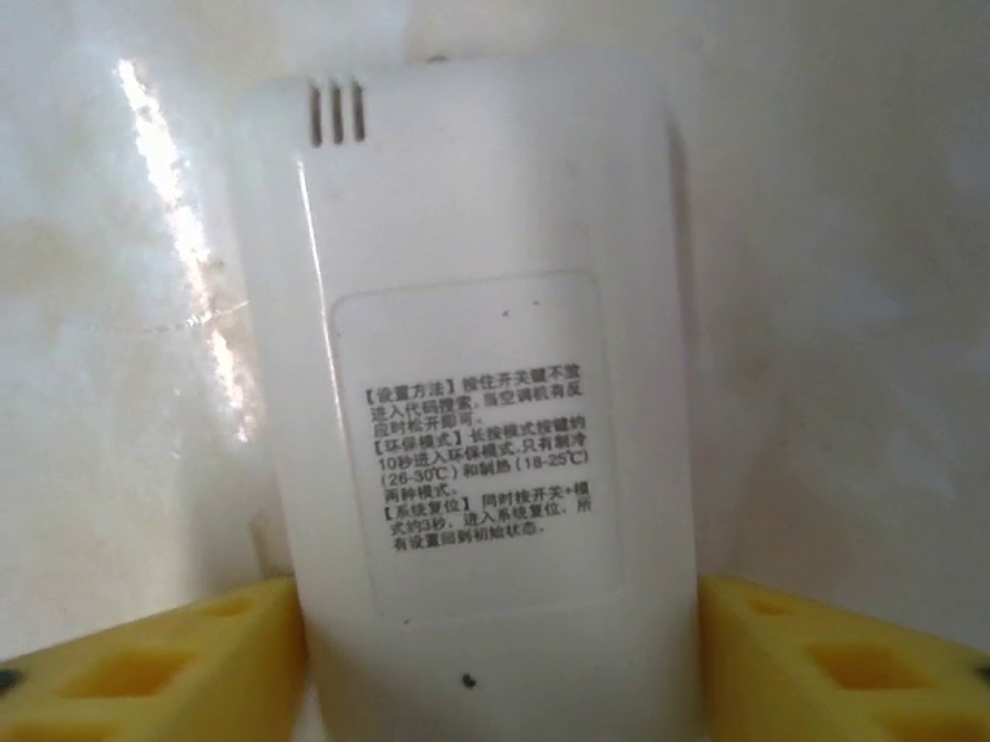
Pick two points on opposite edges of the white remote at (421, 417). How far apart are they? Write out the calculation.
Real size ≈ 5.0 cm
Endpoints: (275, 433), (685, 389)
Size in the image = √((685 - 275)² + (433 - 389)²) = 412 px
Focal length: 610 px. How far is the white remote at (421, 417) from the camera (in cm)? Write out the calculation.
Distance from the camera = focal length × real size / size in the image = 610 × 5.0 / 412 = 7.4 cm
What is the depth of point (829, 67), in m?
0.086
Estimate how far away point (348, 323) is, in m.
0.070
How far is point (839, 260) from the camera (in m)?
0.090
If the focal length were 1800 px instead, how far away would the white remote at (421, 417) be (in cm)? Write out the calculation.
Distance from the camera = focal length × real size / size in the image = 1800 × 5.0 / 412 = 21.8 cm
